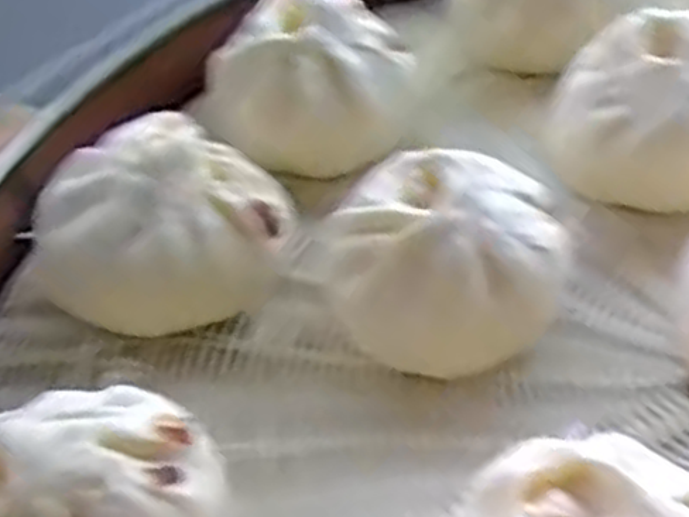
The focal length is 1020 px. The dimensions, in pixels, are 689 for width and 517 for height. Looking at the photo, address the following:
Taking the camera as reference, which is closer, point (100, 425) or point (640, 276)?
point (100, 425)

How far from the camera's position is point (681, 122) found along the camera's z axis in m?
0.30

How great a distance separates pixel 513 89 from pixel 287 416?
15.8 cm

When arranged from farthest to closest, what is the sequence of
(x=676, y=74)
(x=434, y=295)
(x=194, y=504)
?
(x=676, y=74), (x=434, y=295), (x=194, y=504)

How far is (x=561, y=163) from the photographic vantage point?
1.046 ft

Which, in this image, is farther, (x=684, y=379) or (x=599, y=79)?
(x=599, y=79)

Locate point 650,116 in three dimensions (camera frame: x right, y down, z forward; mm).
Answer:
(91, -42, 304)

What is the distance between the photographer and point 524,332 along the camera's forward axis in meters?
0.28

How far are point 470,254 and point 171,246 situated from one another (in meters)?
0.09

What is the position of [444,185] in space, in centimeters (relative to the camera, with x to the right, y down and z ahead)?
(2.6, -1.9, 27.2)

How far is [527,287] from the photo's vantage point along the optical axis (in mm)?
275

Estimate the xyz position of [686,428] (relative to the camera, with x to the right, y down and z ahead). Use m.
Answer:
(0.090, 0.045, 0.262)

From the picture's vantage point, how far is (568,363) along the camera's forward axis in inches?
11.18

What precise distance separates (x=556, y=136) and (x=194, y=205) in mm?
116

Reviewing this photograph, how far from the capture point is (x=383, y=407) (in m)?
0.28

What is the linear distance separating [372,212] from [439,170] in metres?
0.02

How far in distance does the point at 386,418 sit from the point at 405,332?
2.6cm

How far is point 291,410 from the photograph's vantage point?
286 mm

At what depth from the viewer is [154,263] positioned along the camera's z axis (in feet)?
0.97

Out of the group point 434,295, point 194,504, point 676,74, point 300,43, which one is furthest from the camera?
point 300,43

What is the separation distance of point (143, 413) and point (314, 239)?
0.07m

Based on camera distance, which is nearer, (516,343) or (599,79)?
(516,343)

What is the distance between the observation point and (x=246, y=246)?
0.997 feet
